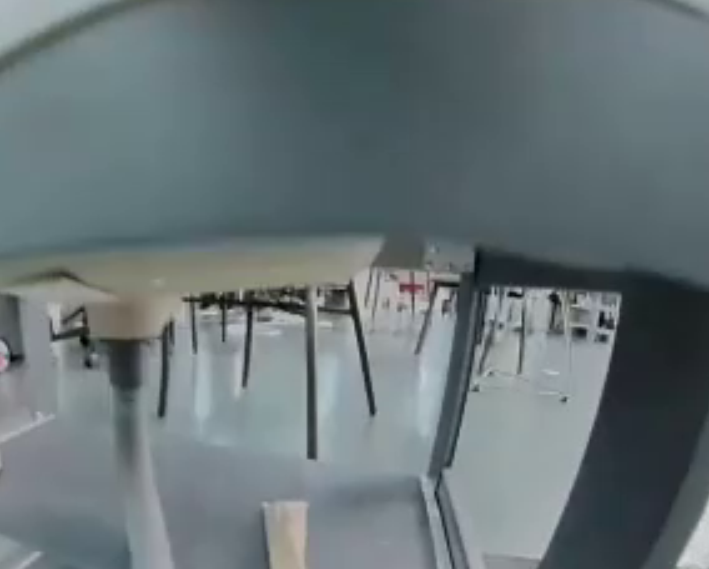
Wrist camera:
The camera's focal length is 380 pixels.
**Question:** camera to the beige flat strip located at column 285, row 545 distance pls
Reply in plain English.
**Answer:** The beige flat strip located at column 285, row 545 is at a depth of 28 centimeters.

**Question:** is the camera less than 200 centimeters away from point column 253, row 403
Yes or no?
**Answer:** yes

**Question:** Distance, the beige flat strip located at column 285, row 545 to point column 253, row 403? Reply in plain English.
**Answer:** In the real scene, the beige flat strip located at column 285, row 545 and point column 253, row 403 are separated by 83 centimeters, point to point.

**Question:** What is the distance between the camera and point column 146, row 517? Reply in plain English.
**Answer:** Point column 146, row 517 appears at a camera distance of 23 centimeters.

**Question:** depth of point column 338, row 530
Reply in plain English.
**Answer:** Relative to the camera, point column 338, row 530 sits at a depth of 32 centimeters.

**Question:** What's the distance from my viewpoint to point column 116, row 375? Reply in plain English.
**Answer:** The distance from the camera to point column 116, row 375 is 30 centimeters.

